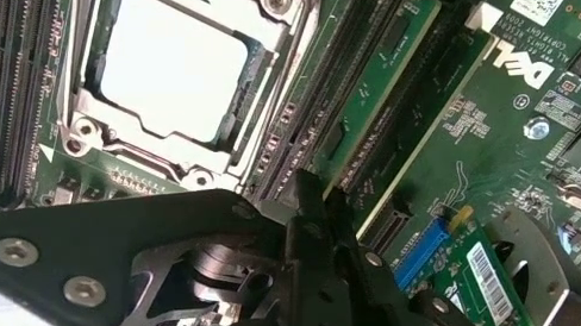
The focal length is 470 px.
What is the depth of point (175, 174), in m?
0.181
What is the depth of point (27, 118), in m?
0.178
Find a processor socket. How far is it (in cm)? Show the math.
Pixel: (197, 33)
Endpoints: (76, 48), (294, 74)
Apparent size = √((294 − 76)² + (74 − 48)²) = 220 px
Real size ≈ 7.6 cm
Depth = focal length × real size / apparent size = 470 × 7.6 / 220 = 16.2 cm
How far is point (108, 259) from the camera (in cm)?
8.2
